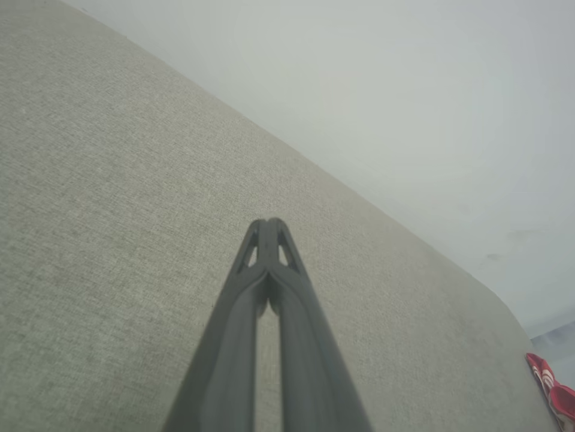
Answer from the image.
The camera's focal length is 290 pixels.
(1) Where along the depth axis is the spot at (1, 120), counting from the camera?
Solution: around 0.185m
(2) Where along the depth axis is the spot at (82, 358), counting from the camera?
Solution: around 0.140m
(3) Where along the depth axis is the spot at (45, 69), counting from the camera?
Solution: around 0.240m
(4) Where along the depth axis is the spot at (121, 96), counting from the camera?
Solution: around 0.278m
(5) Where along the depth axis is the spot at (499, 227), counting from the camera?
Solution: around 0.781m
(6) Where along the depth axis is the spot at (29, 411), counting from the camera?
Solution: around 0.119m
